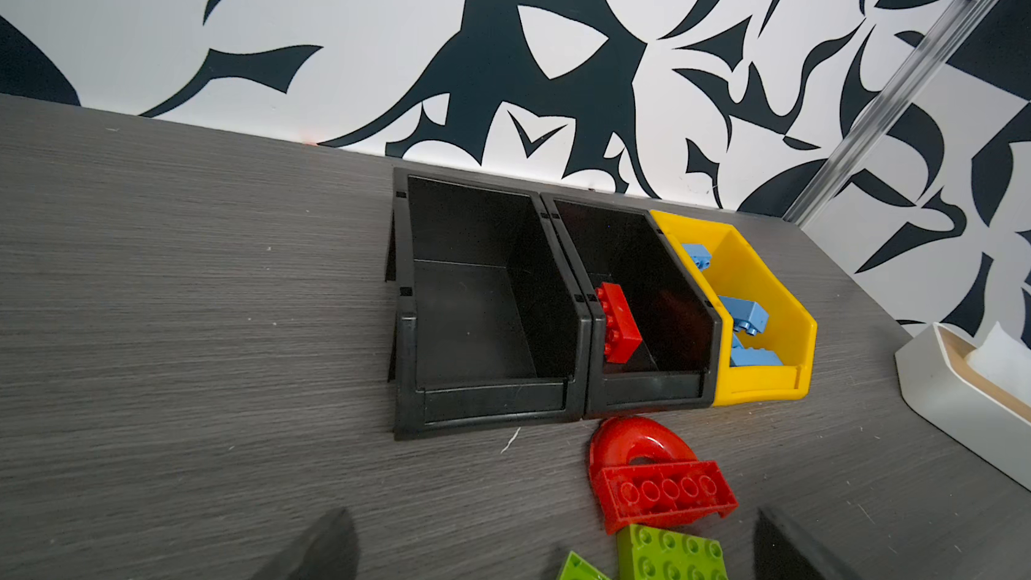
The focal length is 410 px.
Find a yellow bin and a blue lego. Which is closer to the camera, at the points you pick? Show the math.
Yellow bin: pixel (737, 276), depth ~ 45.1 cm
Blue lego: pixel (749, 317), depth ~ 39.0 cm
Comparison: 39.0 < 45.1
Closer: blue lego
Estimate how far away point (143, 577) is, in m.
0.183
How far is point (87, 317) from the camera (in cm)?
24.7
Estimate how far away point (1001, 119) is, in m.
0.584
